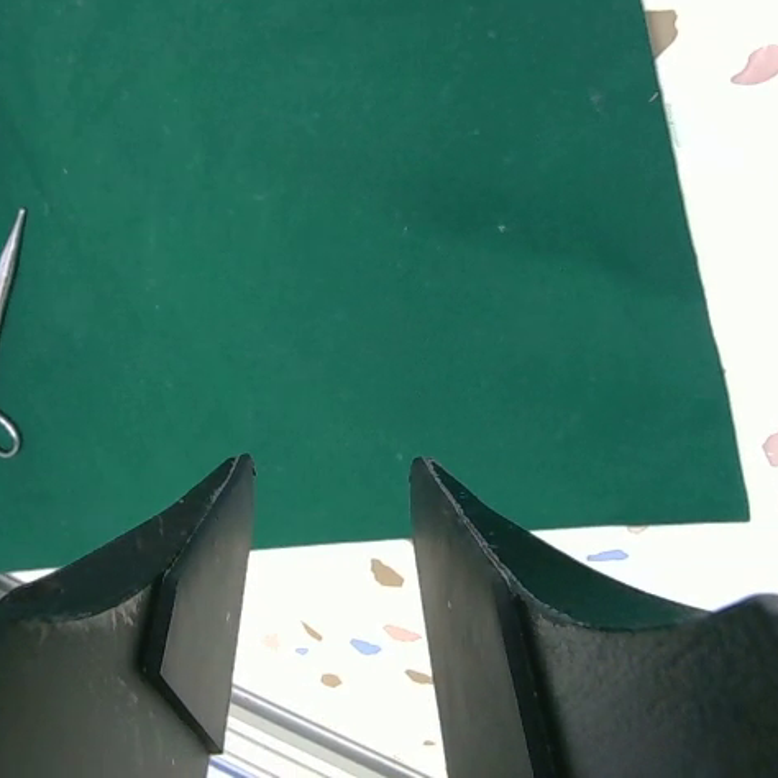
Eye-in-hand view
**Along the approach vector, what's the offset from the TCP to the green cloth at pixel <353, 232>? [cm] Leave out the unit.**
10.8

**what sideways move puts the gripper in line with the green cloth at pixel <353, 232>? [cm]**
right by 0.7

